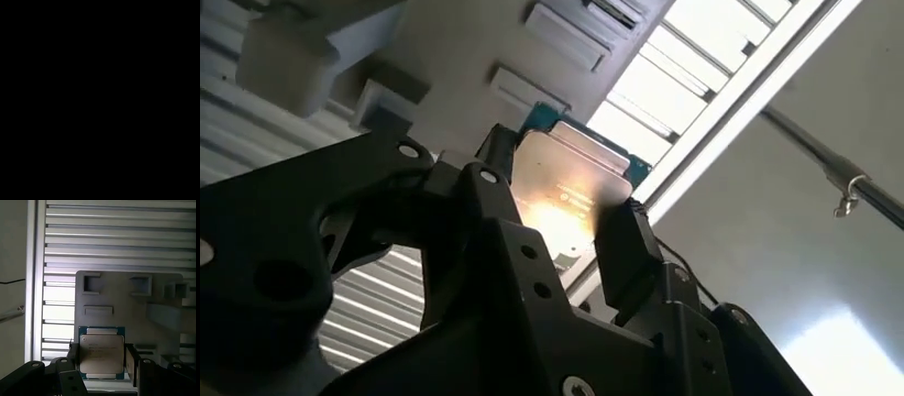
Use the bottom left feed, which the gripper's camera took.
- Give the depth of the grey tray at pixel (121, 306) relative to the camera.
(A) 0.14m
(B) 0.33m
(C) 0.21m
- (B) 0.33m
- Has the slats at pixel (121, 240) got more than 0.4m of space between it and the camera?
(A) Yes
(B) No
- (B) No
- What distance is pixel (6, 270) from the camera at?
(A) 0.56m
(B) 1.16m
- (B) 1.16m
- From this vantage point, how far off is pixel (153, 288)?
(A) 0.13m
(B) 0.08m
(C) 0.33m
(D) 0.20m
- (C) 0.33m
